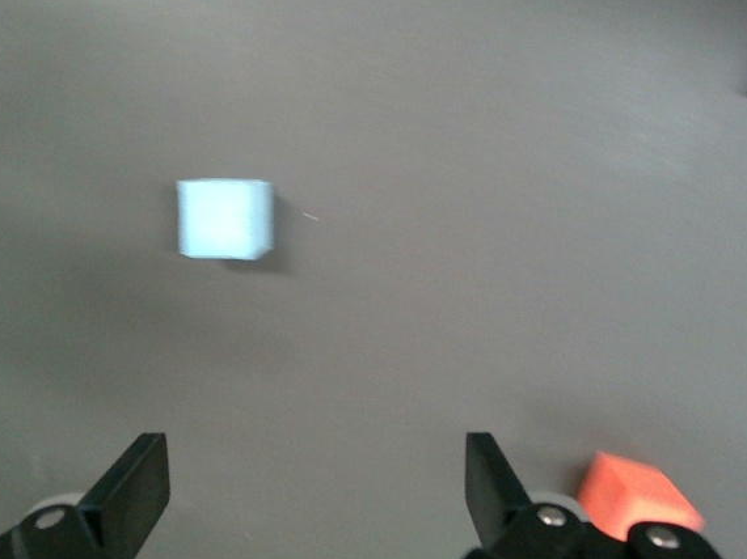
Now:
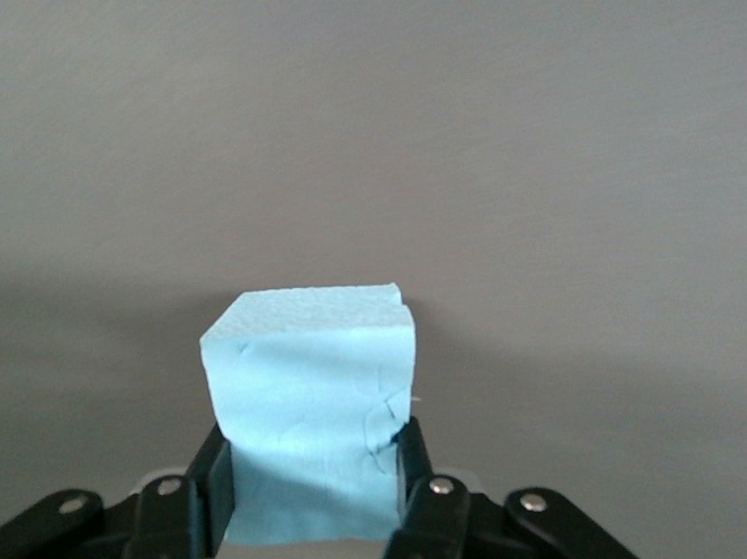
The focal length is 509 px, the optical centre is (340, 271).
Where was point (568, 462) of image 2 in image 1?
[385, 263]
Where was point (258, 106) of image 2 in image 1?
[256, 68]
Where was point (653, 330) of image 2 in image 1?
[434, 202]
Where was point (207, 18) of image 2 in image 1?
[238, 24]
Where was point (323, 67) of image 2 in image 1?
[288, 53]
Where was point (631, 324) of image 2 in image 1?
[423, 197]
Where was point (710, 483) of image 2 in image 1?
[456, 285]
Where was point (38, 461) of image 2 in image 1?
[138, 223]
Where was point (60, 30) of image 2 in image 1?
[172, 22]
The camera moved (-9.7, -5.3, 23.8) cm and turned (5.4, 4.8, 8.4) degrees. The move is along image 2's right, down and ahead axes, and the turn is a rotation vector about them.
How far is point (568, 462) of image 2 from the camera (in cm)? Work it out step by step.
Match in image 1: (385, 263)
Lens distortion: small
Corrected for the turn = (385, 263) rotated by (-5.4, -4.8, -8.4) degrees = (344, 307)
Parallax in x = 344 − 568 = -224 px
Pixels from centre = 344 − 340 = 4 px
Depth = (focal length × move right − pixels from centre × move ahead) ÷ parallax = (509 × (-9.7) − 4 × 23.8) ÷ (-224) = (-4937.3 − 95.2) ÷ (-224) = -5032.5 ÷ (-224) = 22.5 cm
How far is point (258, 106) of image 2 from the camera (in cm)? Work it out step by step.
Match in image 1: (256, 68)
Lens distortion: small
Corrected for the turn = (256, 68) rotated by (-5.4, -4.8, -8.4) degrees = (190, 135)
Parallax in x = 190 − 258 = -68 px
Pixels from centre = 190 − 340 = -150 px
Depth = (focal length × move right − pixels from centre × move ahead) ÷ parallax = (509 × (-9.7) − (-150) × 23.8) ÷ (-68) = (-4937.3 − (-3570)) ÷ (-68) = -1367.3 ÷ (-68) = 20.1 cm
